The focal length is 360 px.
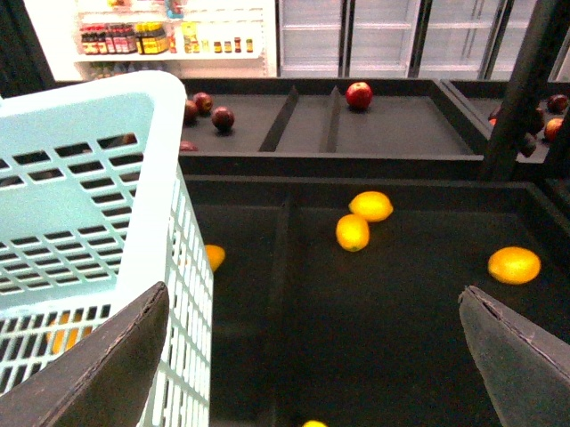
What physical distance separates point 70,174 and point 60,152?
0.022m

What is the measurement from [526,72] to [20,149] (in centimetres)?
79.9

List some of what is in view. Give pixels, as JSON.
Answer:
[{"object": "dark bin", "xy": [401, 348]}]

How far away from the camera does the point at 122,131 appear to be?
0.240 metres

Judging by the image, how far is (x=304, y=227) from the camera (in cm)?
78.1

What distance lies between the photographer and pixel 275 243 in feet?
2.321

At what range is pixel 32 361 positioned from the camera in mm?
322

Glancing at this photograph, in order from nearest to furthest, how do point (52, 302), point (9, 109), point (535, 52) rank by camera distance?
point (9, 109) < point (52, 302) < point (535, 52)

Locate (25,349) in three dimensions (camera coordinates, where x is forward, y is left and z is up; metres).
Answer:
(0.333, 0.247, -0.125)

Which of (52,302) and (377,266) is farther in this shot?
(377,266)

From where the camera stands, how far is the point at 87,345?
0.073 meters

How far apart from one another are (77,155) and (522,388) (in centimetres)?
27.9

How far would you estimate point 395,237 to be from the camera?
75.9cm

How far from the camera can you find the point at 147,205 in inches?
6.93

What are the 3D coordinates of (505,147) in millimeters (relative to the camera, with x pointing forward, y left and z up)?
(759, -475, 153)

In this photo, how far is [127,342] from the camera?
0.077 metres

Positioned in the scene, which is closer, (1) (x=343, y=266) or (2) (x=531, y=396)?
(2) (x=531, y=396)

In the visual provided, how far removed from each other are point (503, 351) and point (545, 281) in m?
0.713
